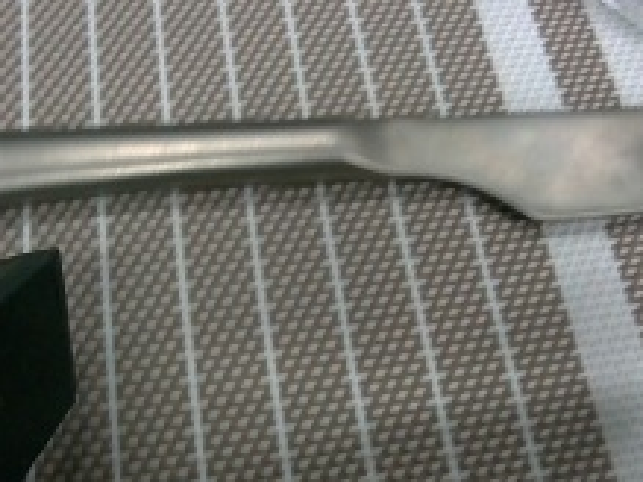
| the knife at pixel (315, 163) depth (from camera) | 0.111 m |
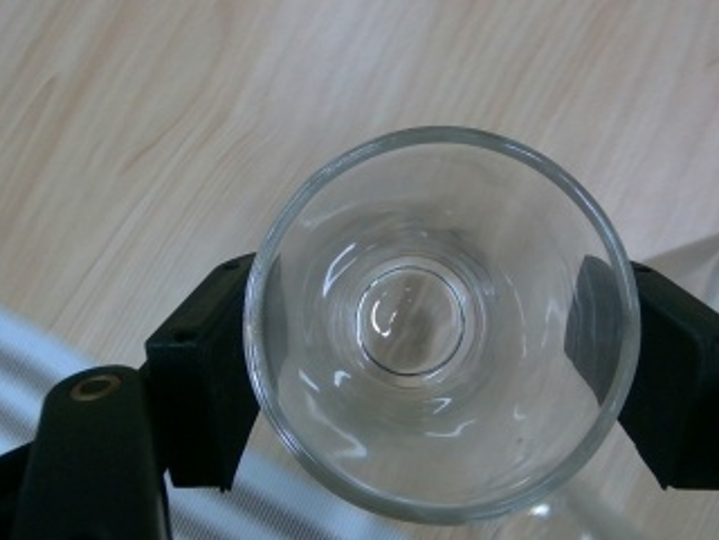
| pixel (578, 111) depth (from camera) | 0.220 m |
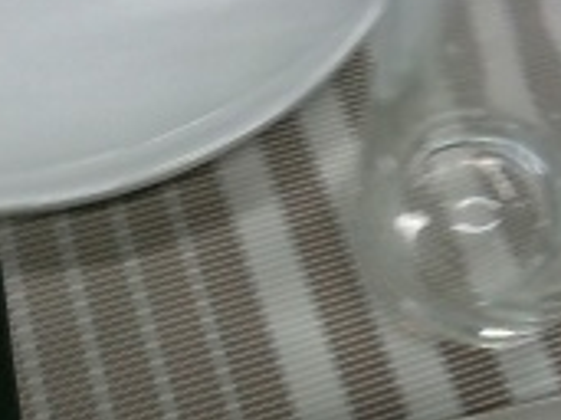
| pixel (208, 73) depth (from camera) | 0.169 m |
